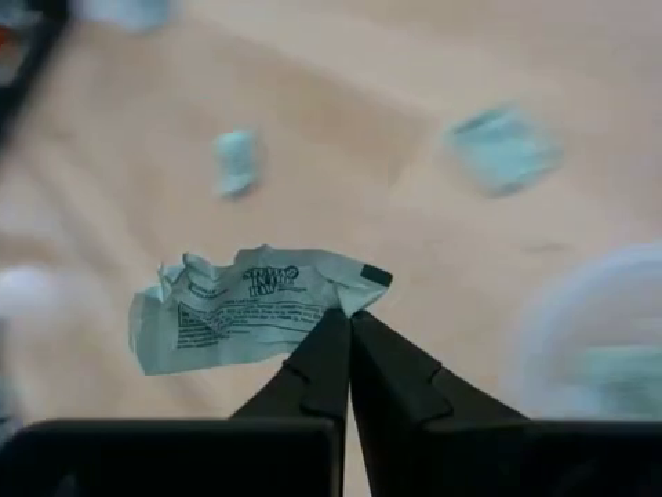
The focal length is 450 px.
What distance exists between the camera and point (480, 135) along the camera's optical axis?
0.261 metres

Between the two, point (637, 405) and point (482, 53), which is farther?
point (482, 53)

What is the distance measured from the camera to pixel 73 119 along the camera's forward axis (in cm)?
57.7

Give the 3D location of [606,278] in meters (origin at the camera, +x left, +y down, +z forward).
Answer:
(-0.126, 0.014, 0.212)

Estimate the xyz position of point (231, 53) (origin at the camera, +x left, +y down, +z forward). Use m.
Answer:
(0.095, -0.185, 0.417)

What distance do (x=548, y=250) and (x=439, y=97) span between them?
0.117m

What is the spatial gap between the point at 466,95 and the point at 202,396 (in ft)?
0.886

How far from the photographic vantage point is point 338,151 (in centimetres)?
31.4

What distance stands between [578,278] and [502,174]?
0.220 feet

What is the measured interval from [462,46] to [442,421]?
278mm

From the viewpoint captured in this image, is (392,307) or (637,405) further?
(392,307)

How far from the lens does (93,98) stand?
56.0 centimetres

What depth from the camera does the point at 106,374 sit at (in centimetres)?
38.5

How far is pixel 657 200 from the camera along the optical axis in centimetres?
21.0

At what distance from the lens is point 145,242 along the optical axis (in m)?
0.407

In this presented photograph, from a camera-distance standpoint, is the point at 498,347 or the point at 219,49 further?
the point at 219,49

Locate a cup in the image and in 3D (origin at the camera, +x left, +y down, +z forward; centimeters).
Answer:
(637, 338), at (-13.2, 3.9, 20.0)

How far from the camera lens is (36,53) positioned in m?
0.636
